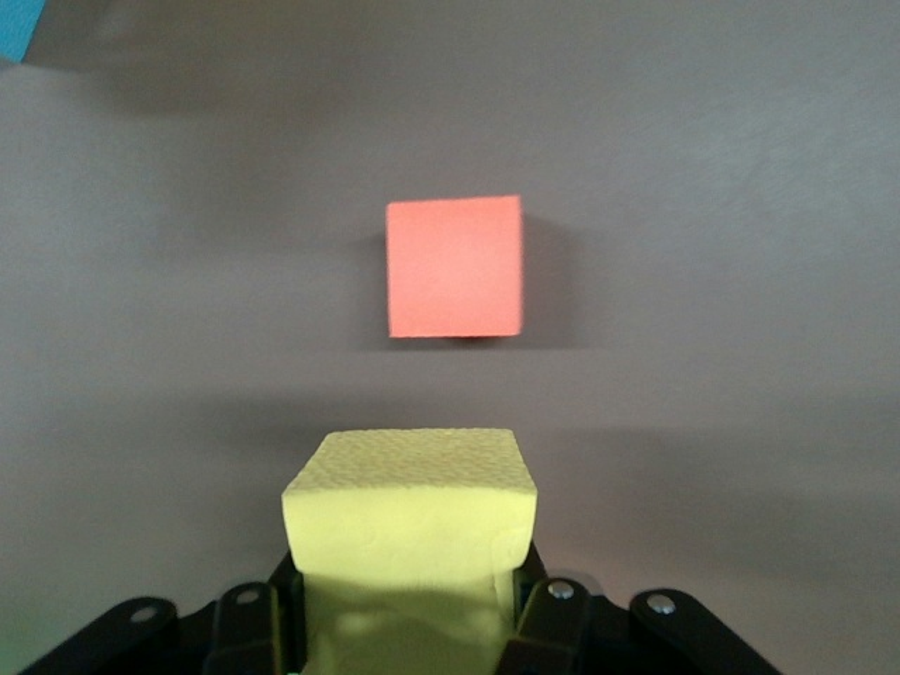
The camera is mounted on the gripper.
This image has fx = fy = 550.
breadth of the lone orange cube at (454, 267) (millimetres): 62
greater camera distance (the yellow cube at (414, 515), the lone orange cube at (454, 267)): lone orange cube
